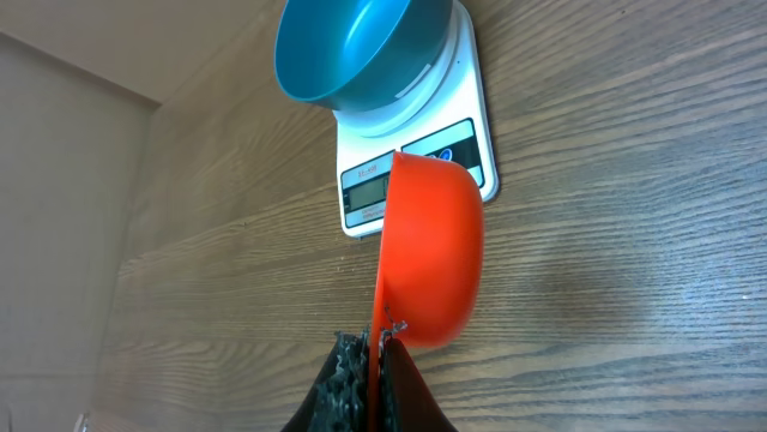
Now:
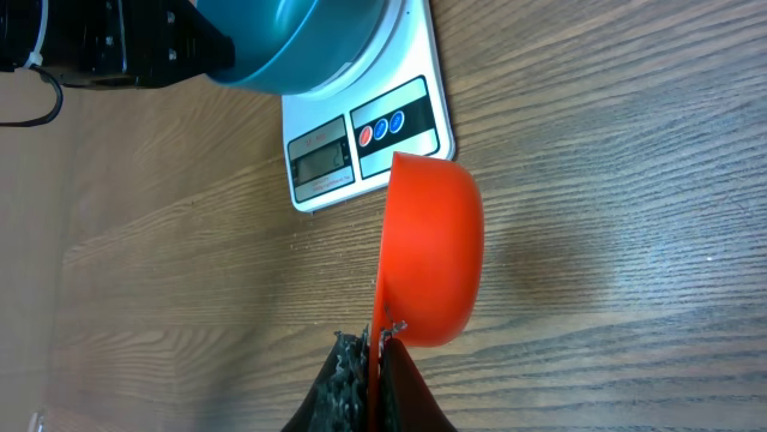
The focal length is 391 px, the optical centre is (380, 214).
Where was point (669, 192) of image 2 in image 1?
[704, 233]
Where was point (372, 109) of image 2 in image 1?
[422, 146]
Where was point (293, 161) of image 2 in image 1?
[345, 189]
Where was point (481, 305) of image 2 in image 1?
[519, 331]
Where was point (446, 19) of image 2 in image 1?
[493, 68]
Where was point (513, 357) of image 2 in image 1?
[550, 382]
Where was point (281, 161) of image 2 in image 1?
[333, 189]
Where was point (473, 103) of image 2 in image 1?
[517, 144]
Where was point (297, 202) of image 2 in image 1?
[347, 227]
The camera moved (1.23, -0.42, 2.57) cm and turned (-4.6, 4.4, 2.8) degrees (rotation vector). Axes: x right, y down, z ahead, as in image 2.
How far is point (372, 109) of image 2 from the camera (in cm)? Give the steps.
Same point in image 1: (422, 146)
Lens distortion: small
With the camera's turn undone = (422, 146) rotated by (4.6, -4.4, -2.8) degrees = (388, 112)
Disparity in x = 388 - 372 = 16 px
Pixels from centre = 388 - 380 = 8 px
Depth = (focal length * move right - pixels from centre * move ahead) / disparity = (391 * 1.23 - 8 * 2.57) / 16 = (480.93 - 20.56) / 16 = 460.37 / 16 = 28.8 cm
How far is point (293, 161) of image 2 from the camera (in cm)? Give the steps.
Same point in image 1: (345, 189)
Lens distortion: small
With the camera's turn undone = (345, 189) rotated by (4.6, -4.4, -2.8) degrees = (312, 159)
Disparity in x = 312 - 293 = 19 px
Pixels from centre = 312 - 380 = -68 px
Depth = (focal length * move right - pixels from centre * move ahead) / disparity = (391 * 1.23 - (-68) * 2.57) / 19 = (480.93 - (-174.76)) / 19 = 655.69 / 19 = 34.5 cm
